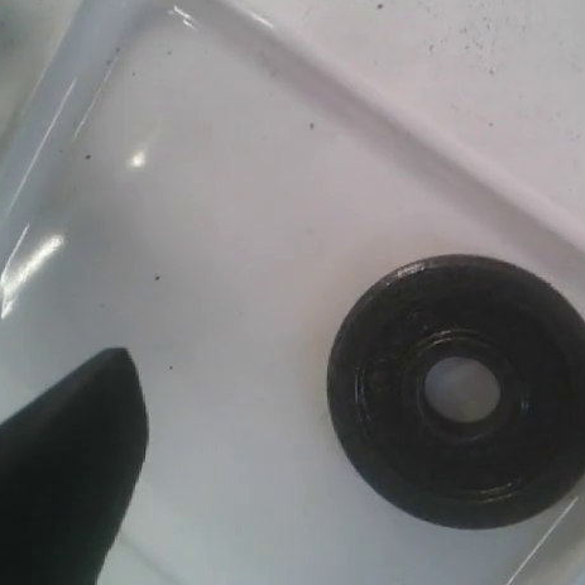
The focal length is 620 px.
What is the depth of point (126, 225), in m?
0.236
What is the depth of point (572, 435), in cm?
19.6
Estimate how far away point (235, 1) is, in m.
0.224
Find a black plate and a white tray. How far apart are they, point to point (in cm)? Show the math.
Black plate: pixel (463, 389), depth ≈ 20.9 cm
White tray: pixel (204, 219), depth ≈ 22.9 cm
Offset in the image plane ≈ 10.9 cm
Depth offset = 22.9 - 20.9 = 2.0 cm
Total distance = √(offset in the image plane² + depth offset²) = √(10.9² + 2.0²) = 11.1 cm
